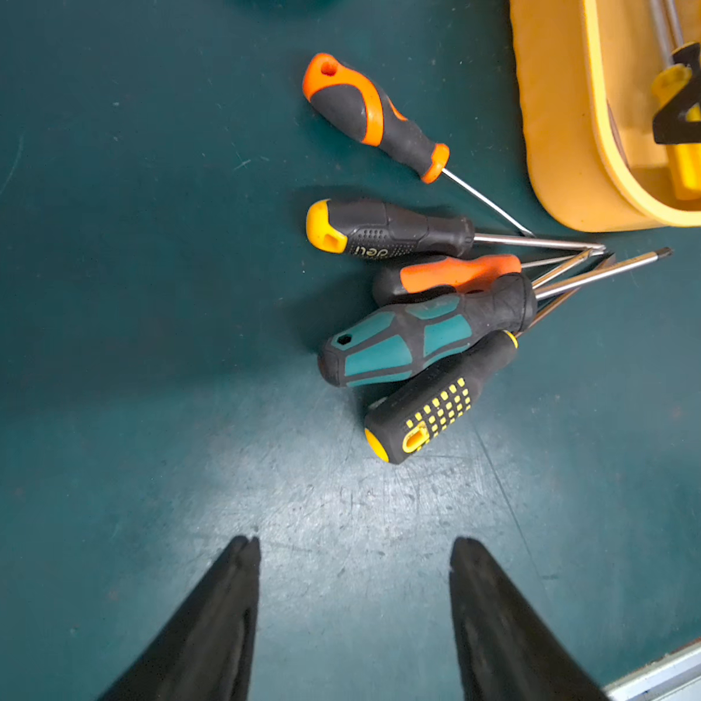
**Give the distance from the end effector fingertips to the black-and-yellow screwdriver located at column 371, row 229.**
13.4 cm.

